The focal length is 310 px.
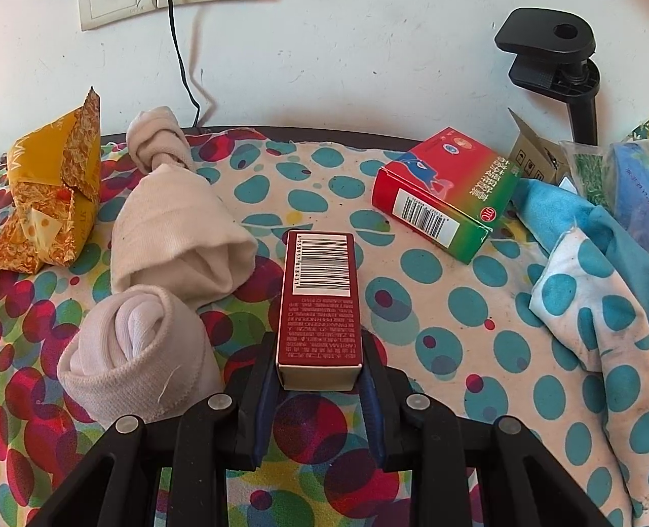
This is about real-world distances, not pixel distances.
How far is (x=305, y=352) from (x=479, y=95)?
27.3 centimetres

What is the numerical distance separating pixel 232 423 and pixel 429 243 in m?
0.148

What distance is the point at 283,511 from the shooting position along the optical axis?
0.283 ft

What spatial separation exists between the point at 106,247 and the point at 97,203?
0.029 m

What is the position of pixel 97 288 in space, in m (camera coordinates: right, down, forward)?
(-0.124, 0.014, 0.137)

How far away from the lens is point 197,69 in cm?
21.6

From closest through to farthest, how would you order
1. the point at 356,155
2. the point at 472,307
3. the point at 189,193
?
the point at 189,193, the point at 472,307, the point at 356,155

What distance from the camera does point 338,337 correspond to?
10.3 cm

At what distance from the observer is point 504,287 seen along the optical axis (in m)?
0.162

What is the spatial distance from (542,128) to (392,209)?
8.99 inches

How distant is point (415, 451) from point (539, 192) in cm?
21.1

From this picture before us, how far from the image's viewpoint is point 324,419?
111mm

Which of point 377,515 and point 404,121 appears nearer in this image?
point 377,515

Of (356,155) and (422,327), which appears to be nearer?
(422,327)

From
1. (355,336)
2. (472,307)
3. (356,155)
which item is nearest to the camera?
(355,336)

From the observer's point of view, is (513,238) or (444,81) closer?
(513,238)

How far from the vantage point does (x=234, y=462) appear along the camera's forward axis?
0.204ft

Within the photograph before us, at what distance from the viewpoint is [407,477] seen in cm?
9.7

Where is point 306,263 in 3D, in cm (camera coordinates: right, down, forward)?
(-0.7, 0.0, 12.2)

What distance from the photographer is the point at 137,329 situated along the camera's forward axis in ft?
0.255

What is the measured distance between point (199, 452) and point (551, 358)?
0.563ft

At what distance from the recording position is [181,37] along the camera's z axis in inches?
7.48

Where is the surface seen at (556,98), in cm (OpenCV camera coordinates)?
(18.3, -13.0, 16.9)
